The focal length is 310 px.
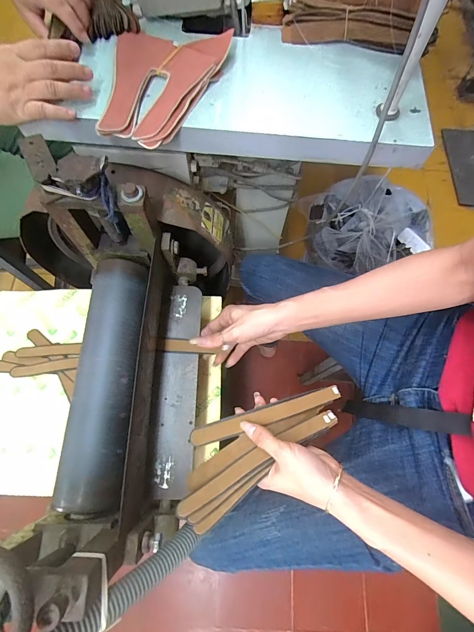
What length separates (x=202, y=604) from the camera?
2.775ft

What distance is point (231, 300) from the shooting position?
3.573 ft

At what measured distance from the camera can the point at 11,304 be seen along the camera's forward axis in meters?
0.58

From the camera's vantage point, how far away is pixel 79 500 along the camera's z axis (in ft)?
1.08

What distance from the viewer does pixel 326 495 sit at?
0.988 feet

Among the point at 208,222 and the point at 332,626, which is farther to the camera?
the point at 332,626

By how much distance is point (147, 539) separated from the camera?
0.33m

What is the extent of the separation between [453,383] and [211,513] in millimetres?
308

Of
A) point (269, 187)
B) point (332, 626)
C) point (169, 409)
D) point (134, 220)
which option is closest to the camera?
point (134, 220)

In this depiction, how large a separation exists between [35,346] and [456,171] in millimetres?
1718

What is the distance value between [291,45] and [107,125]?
0.30 meters

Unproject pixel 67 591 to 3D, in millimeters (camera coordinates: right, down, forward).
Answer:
(-123, 201, 226)

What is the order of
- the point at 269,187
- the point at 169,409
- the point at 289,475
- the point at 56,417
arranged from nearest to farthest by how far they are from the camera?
the point at 289,475, the point at 169,409, the point at 56,417, the point at 269,187

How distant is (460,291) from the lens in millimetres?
347

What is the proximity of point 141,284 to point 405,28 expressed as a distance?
0.49 meters

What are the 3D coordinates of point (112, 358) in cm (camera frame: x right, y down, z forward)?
(-15.3, 5.3, 38.3)

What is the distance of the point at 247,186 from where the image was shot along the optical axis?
564 millimetres

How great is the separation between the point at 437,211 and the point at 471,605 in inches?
54.45

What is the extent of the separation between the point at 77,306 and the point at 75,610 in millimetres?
443

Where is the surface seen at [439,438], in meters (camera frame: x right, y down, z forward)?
(0.234, 0.141, 0.360)

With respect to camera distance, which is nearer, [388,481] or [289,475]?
[289,475]

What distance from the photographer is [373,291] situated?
0.37 meters

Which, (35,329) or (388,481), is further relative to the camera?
(35,329)
